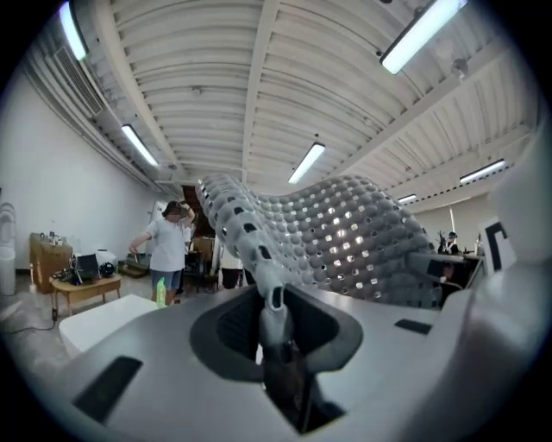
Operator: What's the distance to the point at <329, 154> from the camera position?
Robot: About 7.0 ft from the camera.
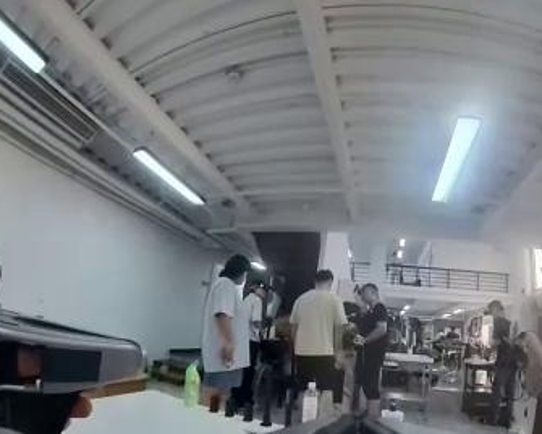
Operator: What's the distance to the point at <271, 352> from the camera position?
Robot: About 10.3 ft from the camera.
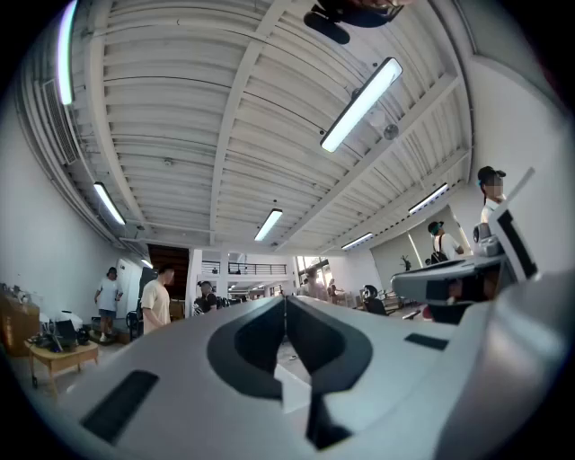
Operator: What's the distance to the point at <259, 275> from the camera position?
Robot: About 16.6 ft from the camera.
